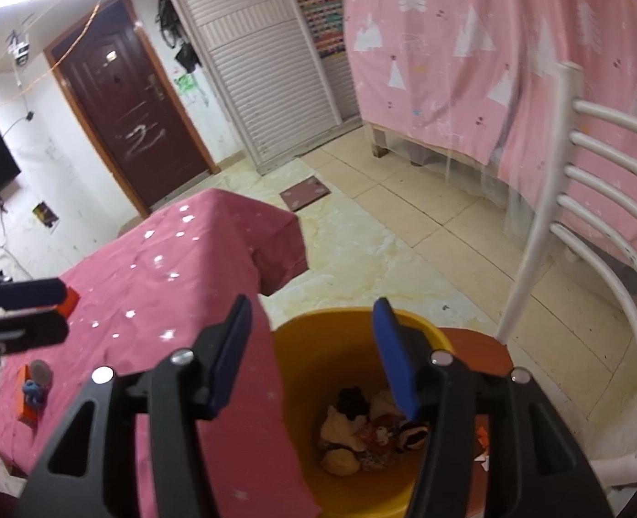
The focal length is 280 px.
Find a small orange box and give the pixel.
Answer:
[28,415]

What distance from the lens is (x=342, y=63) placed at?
1.790m

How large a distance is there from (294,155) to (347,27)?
1.074m

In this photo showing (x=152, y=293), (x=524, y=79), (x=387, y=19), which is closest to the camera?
(x=152, y=293)

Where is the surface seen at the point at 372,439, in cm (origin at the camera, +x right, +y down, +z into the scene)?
(8.0, 26.5, 34.6)

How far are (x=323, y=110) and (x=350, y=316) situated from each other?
202.4 centimetres

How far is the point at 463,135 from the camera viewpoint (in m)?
0.976

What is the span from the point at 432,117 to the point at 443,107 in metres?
0.084

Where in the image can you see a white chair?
[603,267]

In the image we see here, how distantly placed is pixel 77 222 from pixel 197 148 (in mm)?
1272

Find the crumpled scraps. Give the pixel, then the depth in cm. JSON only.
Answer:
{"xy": [371, 438], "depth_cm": 34.8}

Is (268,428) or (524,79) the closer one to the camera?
(268,428)

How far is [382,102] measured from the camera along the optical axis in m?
1.293

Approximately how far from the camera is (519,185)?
794 mm

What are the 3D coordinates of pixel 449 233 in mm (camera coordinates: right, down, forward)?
(572, -104, 1131)

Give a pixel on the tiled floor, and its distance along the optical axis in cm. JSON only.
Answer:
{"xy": [421, 222], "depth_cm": 122.8}

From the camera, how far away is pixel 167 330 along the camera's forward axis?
0.206m

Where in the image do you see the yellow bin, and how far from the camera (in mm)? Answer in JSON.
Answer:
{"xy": [352, 406], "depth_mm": 403}

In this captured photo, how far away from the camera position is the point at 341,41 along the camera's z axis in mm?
1679

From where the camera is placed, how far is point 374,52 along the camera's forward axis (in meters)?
1.113

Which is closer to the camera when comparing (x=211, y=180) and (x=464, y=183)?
(x=464, y=183)

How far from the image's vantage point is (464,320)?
866mm
